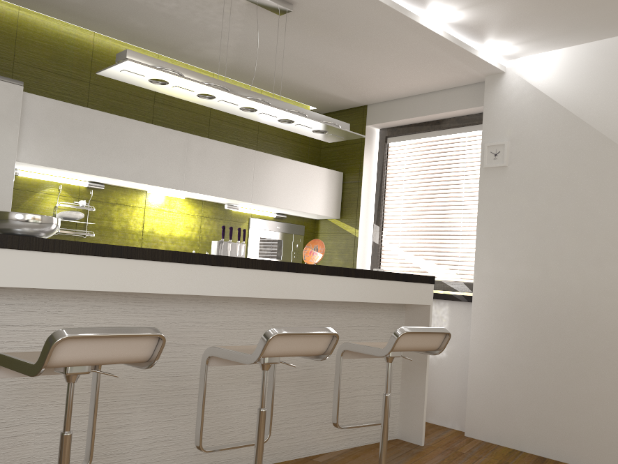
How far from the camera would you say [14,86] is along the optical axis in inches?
142

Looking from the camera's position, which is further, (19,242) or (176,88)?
(176,88)

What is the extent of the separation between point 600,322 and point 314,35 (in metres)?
2.61

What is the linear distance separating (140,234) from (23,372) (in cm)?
289

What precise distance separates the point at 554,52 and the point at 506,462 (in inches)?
109

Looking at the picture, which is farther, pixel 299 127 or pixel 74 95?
pixel 74 95

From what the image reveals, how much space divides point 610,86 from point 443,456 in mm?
2598

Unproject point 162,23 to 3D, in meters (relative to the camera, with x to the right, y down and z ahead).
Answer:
(-0.97, -1.38, 4.11)

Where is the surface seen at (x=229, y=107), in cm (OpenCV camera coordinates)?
(-45, -70, 350)

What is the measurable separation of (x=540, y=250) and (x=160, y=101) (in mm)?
3008

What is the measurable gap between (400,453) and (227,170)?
243 centimetres

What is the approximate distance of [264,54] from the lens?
15.0ft

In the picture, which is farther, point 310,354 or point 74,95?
point 74,95

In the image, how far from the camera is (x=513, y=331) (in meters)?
4.31

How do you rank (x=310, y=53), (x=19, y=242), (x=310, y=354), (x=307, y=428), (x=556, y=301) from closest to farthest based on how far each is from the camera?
1. (x=19, y=242)
2. (x=310, y=354)
3. (x=307, y=428)
4. (x=556, y=301)
5. (x=310, y=53)

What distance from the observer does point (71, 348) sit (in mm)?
1829

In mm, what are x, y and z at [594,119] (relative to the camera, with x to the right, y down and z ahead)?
(1862, -732, 4079)

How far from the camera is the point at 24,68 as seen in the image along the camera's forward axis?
4.09 metres

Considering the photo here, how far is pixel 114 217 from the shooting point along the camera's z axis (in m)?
4.53

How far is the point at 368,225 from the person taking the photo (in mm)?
5673

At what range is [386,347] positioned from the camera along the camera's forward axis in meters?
2.97

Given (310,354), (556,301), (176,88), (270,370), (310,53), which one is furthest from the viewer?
(310,53)

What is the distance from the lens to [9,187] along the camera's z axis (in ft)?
11.7
